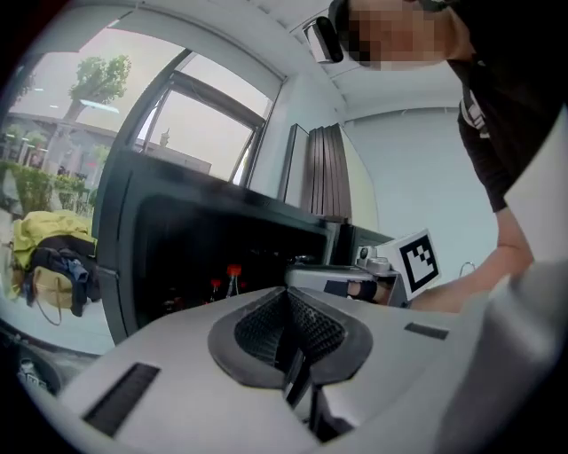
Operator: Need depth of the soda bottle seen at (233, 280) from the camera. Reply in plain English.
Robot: The estimated depth of the soda bottle seen at (233, 280) from the camera is 24.8 centimetres.
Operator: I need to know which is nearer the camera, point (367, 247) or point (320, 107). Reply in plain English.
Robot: Between point (367, 247) and point (320, 107), the one closer to the camera is point (367, 247).
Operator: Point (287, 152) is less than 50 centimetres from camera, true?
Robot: nope
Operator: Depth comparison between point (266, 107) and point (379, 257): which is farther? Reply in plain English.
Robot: Ranking point (266, 107) and point (379, 257) by depth, the farther comes out as point (266, 107).
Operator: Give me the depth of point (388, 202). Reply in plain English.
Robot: Looking through the camera, point (388, 202) is about 117.0 centimetres away.
